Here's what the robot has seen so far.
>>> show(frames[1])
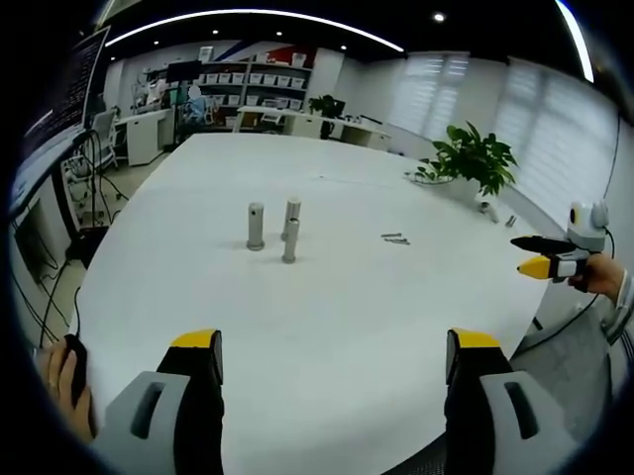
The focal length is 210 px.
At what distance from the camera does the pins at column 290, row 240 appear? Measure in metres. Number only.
0.259
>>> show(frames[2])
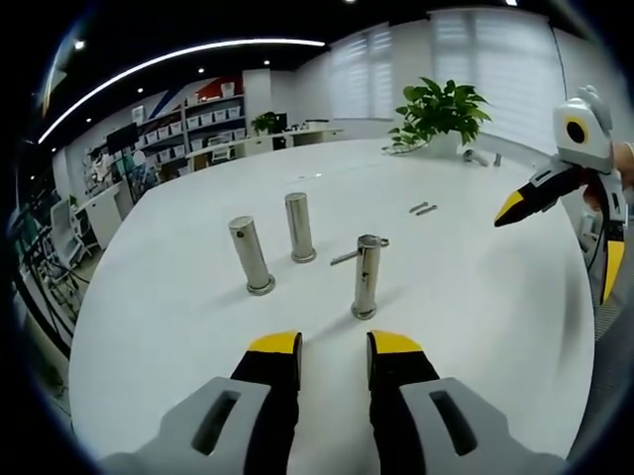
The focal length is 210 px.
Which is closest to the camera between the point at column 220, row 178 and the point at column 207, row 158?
point at column 220, row 178
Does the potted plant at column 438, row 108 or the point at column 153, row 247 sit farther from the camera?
potted plant at column 438, row 108
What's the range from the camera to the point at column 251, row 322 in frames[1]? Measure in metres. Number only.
0.193
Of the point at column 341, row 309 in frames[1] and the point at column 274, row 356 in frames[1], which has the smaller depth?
point at column 274, row 356 in frames[1]
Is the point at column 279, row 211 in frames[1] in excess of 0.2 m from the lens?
Yes.
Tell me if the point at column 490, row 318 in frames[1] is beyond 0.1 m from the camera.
Yes.
